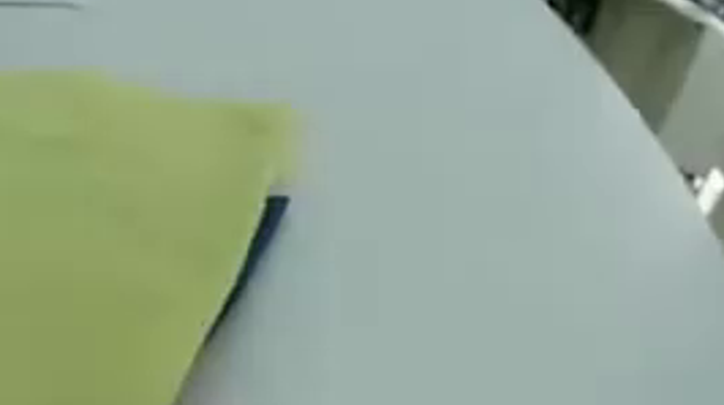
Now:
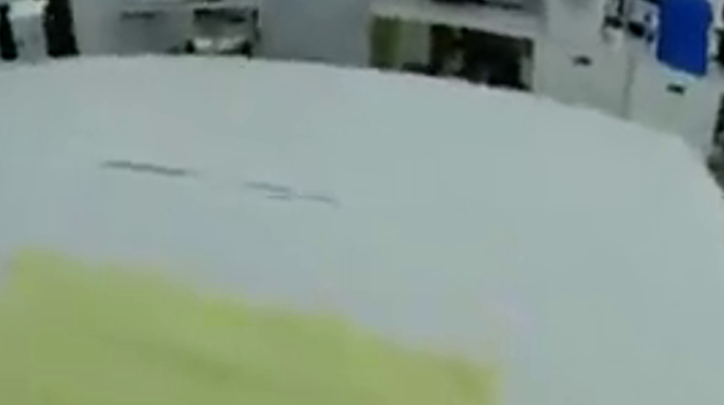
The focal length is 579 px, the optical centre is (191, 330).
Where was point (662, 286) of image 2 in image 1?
[492, 79]
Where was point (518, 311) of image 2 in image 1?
[291, 95]
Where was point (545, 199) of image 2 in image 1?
out of view
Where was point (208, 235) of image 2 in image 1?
out of view
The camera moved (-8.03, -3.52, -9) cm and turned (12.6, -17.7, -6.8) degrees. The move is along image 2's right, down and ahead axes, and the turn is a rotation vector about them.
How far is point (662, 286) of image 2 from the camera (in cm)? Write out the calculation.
Same point in image 1: (492, 79)
Lens distortion: too large to triangulate
Estimated depth ≈ 36.3 cm
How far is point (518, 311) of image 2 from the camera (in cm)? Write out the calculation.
Same point in image 1: (291, 95)
Lens distortion: too large to triangulate
Estimated depth ≈ 35.7 cm
